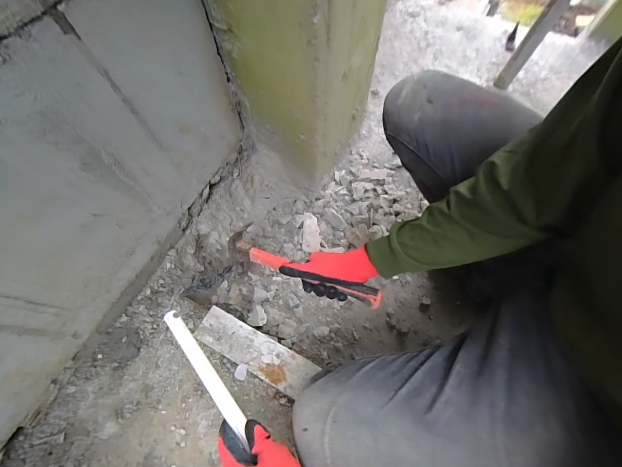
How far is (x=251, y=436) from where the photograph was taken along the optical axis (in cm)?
36.6

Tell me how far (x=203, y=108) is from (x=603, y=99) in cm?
52.3

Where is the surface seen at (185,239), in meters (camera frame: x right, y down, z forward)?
(-0.263, 0.012, 0.609)

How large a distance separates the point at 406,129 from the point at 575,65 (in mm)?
1059

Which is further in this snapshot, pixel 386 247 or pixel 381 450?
pixel 386 247

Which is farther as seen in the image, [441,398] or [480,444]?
[441,398]

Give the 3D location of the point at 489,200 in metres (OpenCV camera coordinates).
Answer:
(0.208, -0.038, 0.336)

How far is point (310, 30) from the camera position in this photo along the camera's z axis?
1.254 feet

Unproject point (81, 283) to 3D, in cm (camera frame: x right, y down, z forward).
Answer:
(-34.4, 7.5, 43.4)

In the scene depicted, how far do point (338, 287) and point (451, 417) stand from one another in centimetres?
24.2

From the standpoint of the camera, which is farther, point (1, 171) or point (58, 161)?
point (58, 161)

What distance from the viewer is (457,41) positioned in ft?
3.561

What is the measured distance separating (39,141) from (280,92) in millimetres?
339

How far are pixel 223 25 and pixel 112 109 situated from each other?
0.724ft

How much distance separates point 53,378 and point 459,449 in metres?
0.581

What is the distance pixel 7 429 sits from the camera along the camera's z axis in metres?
0.424

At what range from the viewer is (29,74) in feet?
0.933

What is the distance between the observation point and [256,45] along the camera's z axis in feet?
1.452

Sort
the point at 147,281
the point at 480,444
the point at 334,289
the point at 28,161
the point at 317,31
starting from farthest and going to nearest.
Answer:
the point at 147,281
the point at 334,289
the point at 317,31
the point at 28,161
the point at 480,444

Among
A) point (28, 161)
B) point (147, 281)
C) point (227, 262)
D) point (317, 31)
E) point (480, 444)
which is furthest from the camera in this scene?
point (227, 262)

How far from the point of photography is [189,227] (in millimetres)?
614

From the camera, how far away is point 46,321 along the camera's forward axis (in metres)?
0.410

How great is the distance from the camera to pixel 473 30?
1.113m
